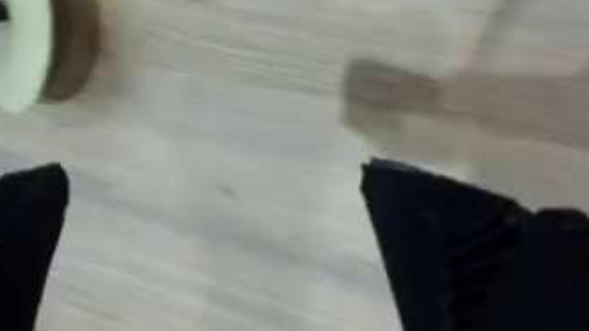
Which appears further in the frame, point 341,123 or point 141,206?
point 141,206

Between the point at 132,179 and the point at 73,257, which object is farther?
the point at 73,257

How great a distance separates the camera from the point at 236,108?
410mm

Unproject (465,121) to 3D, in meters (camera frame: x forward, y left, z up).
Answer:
(0.362, -0.090, 0.024)

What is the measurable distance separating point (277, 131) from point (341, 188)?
0.171ft

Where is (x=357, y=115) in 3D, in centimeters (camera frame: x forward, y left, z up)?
(38.3, -3.6, 2.9)

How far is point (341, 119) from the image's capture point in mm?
387

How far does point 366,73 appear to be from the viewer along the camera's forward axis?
14.79 inches

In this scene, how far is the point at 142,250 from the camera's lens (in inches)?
18.40

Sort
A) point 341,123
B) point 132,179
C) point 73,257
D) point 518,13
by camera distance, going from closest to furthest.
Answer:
point 518,13 → point 341,123 → point 132,179 → point 73,257

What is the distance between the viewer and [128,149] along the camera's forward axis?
45.1 cm

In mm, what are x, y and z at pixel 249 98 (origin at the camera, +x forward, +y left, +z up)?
(406, 29, 42)

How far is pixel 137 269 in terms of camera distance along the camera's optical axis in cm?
47.4

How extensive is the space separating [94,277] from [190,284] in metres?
0.087

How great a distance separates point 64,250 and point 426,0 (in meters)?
0.329

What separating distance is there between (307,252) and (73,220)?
7.55 inches

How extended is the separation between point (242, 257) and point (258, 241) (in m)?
0.018

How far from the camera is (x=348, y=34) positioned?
374 millimetres

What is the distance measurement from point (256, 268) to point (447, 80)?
173 millimetres

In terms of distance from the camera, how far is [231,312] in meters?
0.450

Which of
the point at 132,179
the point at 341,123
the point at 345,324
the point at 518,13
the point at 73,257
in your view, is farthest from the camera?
the point at 73,257

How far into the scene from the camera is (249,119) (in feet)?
1.342
